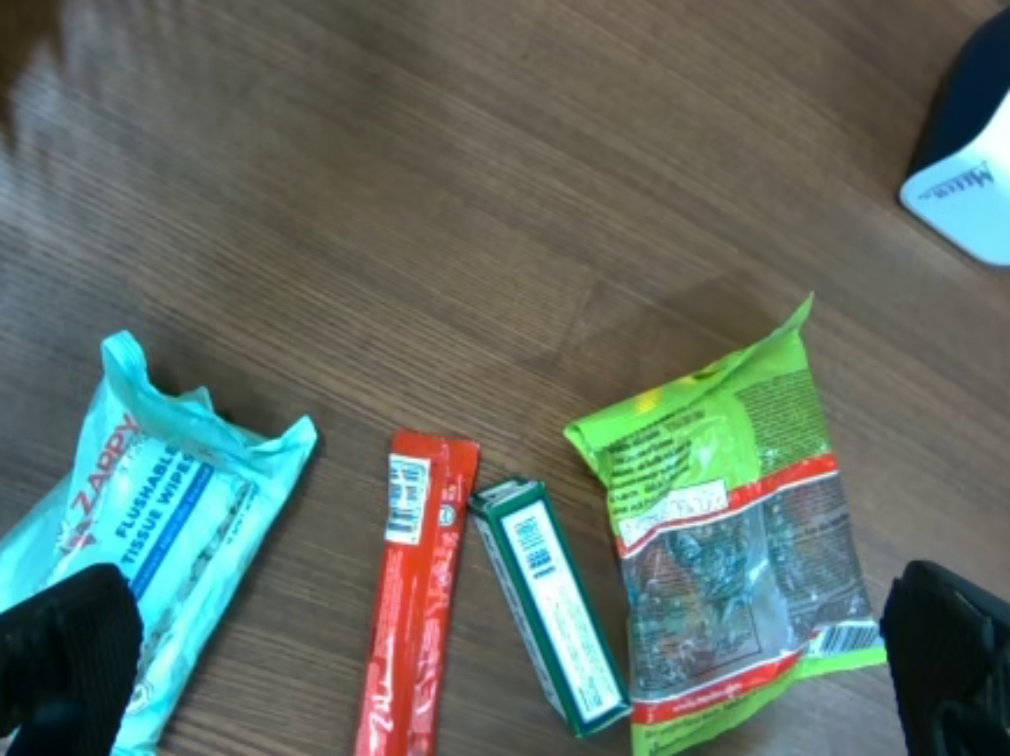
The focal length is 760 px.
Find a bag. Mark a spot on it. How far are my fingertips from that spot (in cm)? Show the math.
Where the fingertips would meet: pixel (508, 606), depth: about 9.5 cm
Bag: pixel (708, 454), depth: about 30.4 cm
Forward = object depth - fingertip depth = 30.4 - 9.5 = 20.9 cm
Right of the fingertips: about 7.9 cm
Down from the fingertips: about 1.3 cm
Straight-line distance = sqrt(forward^2 + right^2 + down^2) = sqrt(20.9^2 + 7.9^2 + 1.3^2) = 22.4 cm
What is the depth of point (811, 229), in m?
0.381
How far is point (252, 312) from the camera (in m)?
0.287
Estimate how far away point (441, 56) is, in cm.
32.3
